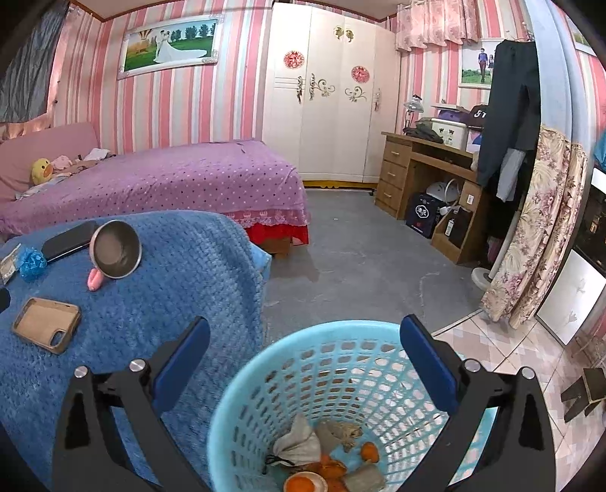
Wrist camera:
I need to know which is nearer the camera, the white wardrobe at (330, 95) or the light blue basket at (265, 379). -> light blue basket
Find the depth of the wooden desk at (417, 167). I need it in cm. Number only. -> 169
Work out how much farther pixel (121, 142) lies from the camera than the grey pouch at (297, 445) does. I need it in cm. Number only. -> 180
